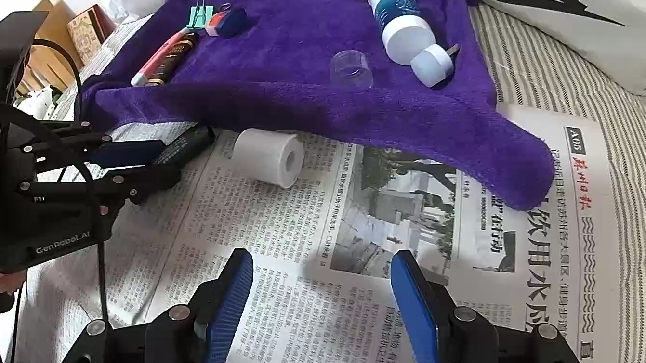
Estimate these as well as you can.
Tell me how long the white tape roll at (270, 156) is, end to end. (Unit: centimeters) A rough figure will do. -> 4 cm
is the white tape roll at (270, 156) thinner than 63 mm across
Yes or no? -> yes
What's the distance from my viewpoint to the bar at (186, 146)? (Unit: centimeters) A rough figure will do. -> 19 cm
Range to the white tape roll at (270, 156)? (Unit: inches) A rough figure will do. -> 6 in
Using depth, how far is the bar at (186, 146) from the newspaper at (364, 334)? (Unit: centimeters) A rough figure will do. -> 16 cm
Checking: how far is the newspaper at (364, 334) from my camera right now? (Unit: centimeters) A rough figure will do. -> 12 cm
